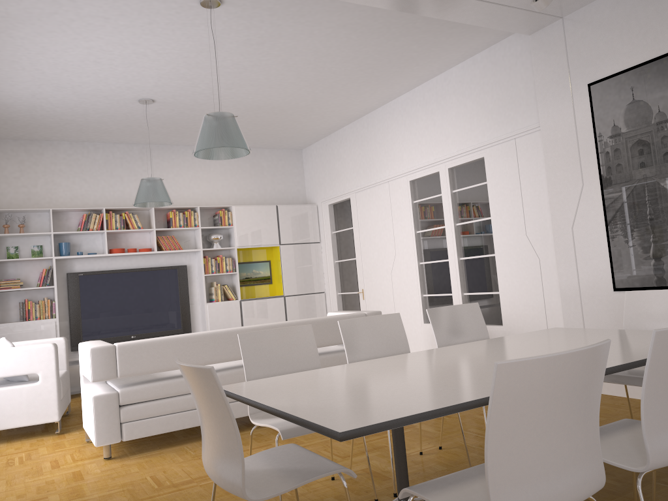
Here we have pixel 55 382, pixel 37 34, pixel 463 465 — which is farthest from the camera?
pixel 55 382

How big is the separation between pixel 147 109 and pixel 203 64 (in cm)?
163

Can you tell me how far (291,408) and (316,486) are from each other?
1.46 metres

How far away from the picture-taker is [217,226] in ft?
29.0

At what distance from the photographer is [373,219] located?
826 cm

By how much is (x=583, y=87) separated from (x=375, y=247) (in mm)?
3875

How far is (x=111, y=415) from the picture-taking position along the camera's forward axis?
431cm

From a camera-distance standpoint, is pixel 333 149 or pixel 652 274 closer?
pixel 652 274

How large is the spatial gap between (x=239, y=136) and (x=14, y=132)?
472 cm

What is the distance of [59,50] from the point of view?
5296mm

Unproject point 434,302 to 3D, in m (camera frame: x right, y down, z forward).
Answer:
(1.25, 0.80, 7.23)

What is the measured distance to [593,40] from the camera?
4909 millimetres

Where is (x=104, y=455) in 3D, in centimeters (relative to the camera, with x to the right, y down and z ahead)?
(-171, 162, 432)

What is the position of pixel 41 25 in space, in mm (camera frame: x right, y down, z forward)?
(-2422, -1765, 4787)

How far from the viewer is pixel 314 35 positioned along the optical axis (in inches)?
216

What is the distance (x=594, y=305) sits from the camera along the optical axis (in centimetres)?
501

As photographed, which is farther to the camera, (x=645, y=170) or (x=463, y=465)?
(x=645, y=170)

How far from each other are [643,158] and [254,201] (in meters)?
6.27

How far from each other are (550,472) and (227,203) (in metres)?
8.14

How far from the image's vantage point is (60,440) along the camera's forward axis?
5.11 m

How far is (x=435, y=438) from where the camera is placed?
4104 millimetres

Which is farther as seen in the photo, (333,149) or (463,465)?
(333,149)

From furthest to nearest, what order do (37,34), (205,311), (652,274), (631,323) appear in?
1. (205,311)
2. (37,34)
3. (652,274)
4. (631,323)
